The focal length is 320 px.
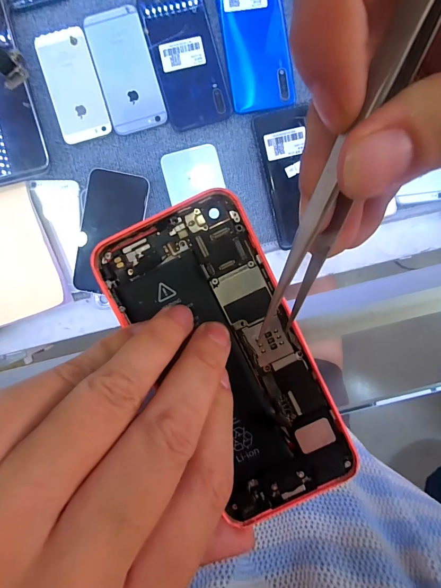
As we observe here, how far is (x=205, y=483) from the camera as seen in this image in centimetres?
8.4

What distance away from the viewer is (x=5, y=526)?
60mm

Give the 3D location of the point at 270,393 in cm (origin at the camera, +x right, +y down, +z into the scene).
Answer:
(2.0, 3.9, 12.5)

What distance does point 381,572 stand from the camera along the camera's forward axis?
0.156 metres

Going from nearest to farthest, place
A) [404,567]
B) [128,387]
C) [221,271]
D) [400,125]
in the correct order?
[400,125]
[128,387]
[221,271]
[404,567]

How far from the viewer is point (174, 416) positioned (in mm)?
83

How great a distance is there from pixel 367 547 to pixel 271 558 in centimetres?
5.0

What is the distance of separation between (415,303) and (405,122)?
93 millimetres

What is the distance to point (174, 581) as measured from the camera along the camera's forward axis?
76mm

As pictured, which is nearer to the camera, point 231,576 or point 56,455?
point 56,455

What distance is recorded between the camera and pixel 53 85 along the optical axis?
0.369 metres

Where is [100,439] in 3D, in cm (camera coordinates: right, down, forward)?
(-2.9, 3.5, 7.6)

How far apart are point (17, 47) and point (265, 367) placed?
0.473 meters

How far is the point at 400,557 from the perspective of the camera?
0.527 feet

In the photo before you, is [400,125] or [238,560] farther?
[238,560]

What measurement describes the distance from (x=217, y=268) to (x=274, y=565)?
16.5cm

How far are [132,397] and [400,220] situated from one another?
426 millimetres

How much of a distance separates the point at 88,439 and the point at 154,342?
0.111ft

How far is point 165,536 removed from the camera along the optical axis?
0.076 meters

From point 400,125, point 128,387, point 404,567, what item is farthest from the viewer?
point 404,567

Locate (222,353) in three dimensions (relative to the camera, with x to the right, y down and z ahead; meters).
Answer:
(0.001, 0.021, 0.110)

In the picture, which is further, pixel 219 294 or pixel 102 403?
pixel 219 294

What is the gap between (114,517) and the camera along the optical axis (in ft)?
0.223
